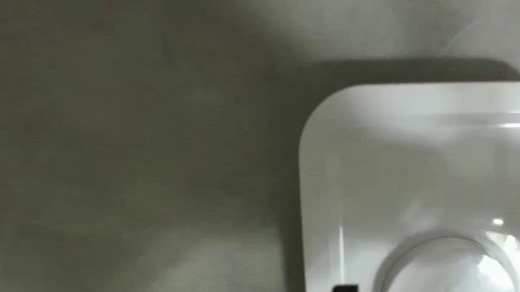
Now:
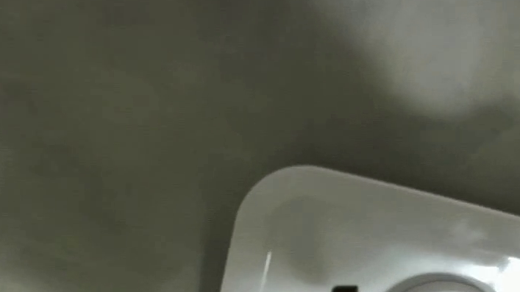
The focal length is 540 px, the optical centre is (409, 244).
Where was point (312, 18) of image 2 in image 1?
out of view
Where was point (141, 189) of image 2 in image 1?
[119, 149]
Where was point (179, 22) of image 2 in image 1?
out of view
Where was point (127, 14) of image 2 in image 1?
out of view
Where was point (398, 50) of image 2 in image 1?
out of view
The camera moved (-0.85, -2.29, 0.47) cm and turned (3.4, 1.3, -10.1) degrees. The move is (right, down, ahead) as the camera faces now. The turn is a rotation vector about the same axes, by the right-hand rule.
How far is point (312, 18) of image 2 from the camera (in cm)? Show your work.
In image 1: out of view, so can't triangulate
Depth by eye ≈ 19.3 cm
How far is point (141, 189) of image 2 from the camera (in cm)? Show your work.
In image 1: (119, 149)
Lens distortion: small
Corrected for the turn = (119, 149) rotated by (-3.4, -1.3, 10.1) degrees = (125, 130)
Parallax in y = 130 - 189 = -59 px
Pixels from centre = 130 - 244 = -114 px
Depth = (focal length * move down - pixels from centre * move ahead) / parallax = (540 * (-2.29) - (-114) * 0.47) / (-59) = (-1236.6 - (-53.58)) / (-59) = -1183.02 / (-59) = 20.1 cm
